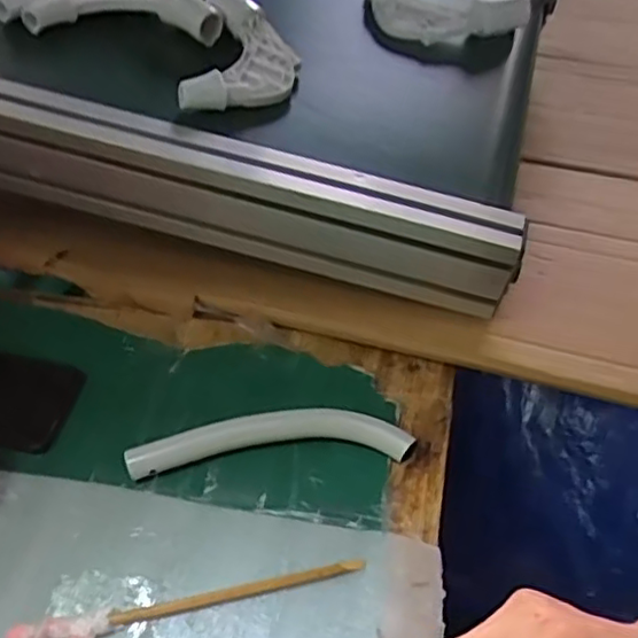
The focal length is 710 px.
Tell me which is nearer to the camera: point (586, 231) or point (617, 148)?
point (586, 231)

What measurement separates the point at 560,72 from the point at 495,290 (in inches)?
18.69

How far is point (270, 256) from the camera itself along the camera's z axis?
1.991 ft

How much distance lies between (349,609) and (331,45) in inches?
22.19

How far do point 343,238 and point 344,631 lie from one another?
29.4 centimetres

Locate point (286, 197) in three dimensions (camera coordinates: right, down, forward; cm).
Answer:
(-2.5, -9.1, 55.5)

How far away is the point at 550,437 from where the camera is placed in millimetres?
601

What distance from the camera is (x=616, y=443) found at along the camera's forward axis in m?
0.584

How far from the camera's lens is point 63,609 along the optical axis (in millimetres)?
449

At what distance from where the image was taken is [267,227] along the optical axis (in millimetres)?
584

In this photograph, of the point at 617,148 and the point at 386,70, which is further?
the point at 617,148

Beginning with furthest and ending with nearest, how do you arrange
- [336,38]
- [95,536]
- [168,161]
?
[336,38], [168,161], [95,536]

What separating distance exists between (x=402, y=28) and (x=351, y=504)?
0.480 meters

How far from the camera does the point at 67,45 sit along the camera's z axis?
25.32 inches

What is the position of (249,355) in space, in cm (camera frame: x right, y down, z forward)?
(-5.7, 3.1, 59.2)

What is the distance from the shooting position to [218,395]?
558 mm

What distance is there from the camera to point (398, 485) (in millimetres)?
515

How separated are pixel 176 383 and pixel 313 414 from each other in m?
0.118

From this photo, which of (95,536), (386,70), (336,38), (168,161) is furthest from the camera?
(336,38)

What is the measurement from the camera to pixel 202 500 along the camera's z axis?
505 millimetres

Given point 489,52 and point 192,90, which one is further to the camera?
point 489,52

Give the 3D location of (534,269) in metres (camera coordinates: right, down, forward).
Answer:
(0.196, -0.044, 0.656)

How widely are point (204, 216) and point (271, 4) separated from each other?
0.382 meters
